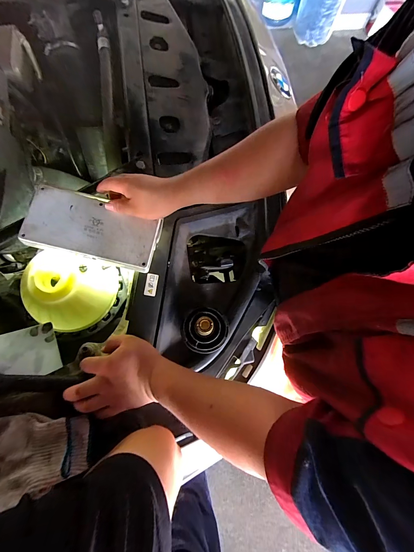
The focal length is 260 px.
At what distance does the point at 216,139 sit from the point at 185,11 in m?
0.405

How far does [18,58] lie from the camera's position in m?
0.603

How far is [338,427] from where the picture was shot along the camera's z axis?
0.675 feet

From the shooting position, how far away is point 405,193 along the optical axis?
0.192 metres

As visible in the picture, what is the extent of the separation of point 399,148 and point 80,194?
445mm

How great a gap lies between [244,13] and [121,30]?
13.02 inches

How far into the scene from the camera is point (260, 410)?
10.64 inches

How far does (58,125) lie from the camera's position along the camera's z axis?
0.664m

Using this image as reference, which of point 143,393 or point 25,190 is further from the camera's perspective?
point 25,190

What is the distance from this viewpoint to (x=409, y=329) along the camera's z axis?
0.169 meters

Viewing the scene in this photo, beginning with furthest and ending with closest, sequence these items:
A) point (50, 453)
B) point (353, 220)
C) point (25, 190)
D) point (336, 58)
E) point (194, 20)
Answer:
point (336, 58) → point (194, 20) → point (25, 190) → point (50, 453) → point (353, 220)

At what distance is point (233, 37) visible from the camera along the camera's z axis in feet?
2.168

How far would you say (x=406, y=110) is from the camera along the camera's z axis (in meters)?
0.195

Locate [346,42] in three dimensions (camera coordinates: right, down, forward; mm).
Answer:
(952, -1588, 1755)

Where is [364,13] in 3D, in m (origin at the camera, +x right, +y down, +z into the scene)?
(1.057, -1.762, 1.733)

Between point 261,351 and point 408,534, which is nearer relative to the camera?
point 408,534

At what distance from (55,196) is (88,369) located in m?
0.287

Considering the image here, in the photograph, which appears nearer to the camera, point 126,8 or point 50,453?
point 50,453

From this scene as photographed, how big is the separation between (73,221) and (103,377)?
10.11 inches

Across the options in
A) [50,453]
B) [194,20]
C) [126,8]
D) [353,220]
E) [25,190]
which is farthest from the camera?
[194,20]

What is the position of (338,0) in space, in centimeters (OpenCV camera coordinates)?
(79.9, -167.5, 156.9)

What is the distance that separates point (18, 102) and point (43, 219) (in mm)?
385

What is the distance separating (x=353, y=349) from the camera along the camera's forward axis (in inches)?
8.43
